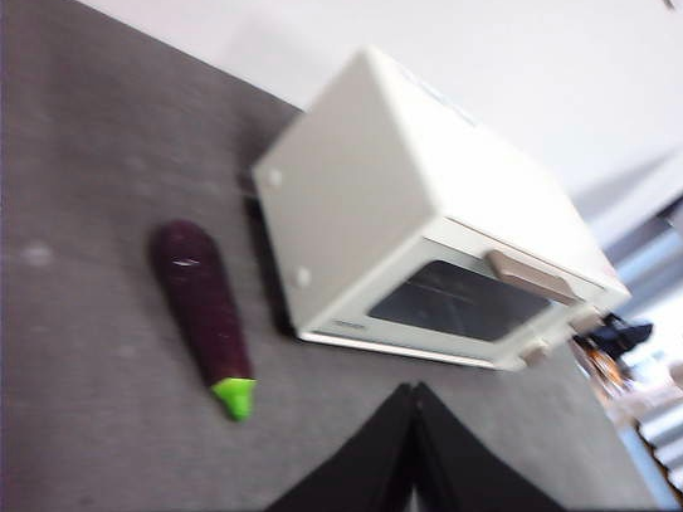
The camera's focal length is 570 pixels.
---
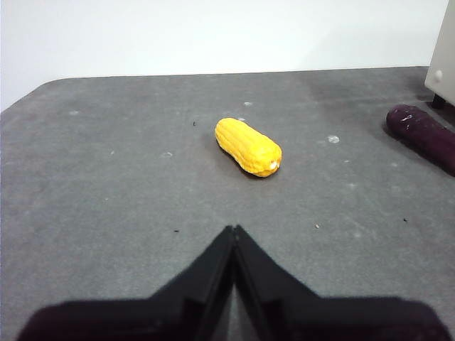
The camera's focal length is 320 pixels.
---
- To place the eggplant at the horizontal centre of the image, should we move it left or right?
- left
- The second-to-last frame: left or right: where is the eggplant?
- left
